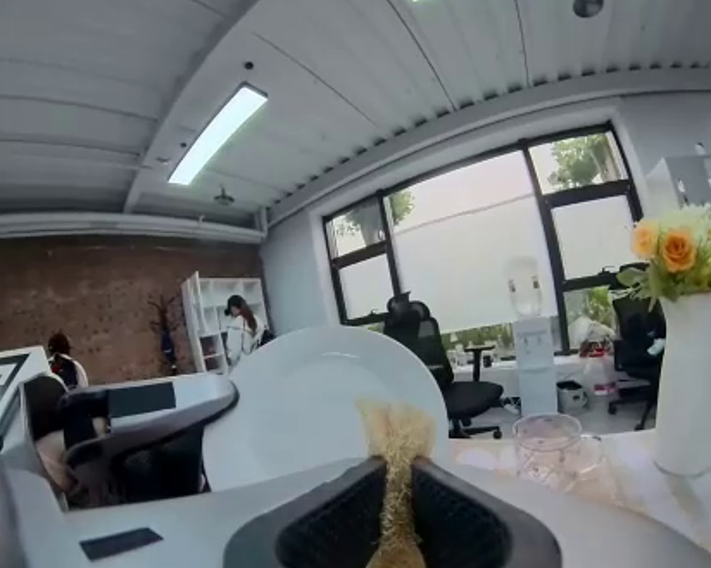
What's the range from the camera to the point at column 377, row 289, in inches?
129.8in.
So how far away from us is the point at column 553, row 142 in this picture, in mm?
Approximately 2047mm.
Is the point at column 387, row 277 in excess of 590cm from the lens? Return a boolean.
False
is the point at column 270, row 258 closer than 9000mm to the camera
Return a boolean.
True
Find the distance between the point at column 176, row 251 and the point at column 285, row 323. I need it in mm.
They're about 1704mm apart.
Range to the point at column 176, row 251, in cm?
I'd estimate 304.7cm.
